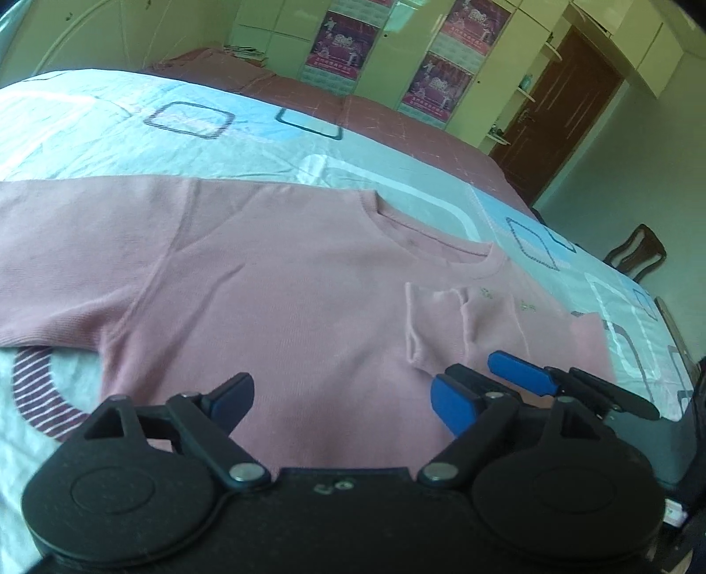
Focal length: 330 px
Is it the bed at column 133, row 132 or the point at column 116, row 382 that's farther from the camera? the bed at column 133, row 132
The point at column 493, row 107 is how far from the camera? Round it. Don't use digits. two hundred four centimetres
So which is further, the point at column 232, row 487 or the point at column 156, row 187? the point at column 156, row 187
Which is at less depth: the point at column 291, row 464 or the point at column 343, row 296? the point at column 291, row 464
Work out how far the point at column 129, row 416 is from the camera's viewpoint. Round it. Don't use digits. seven centimetres
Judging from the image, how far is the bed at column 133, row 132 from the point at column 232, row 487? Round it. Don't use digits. forty centimetres
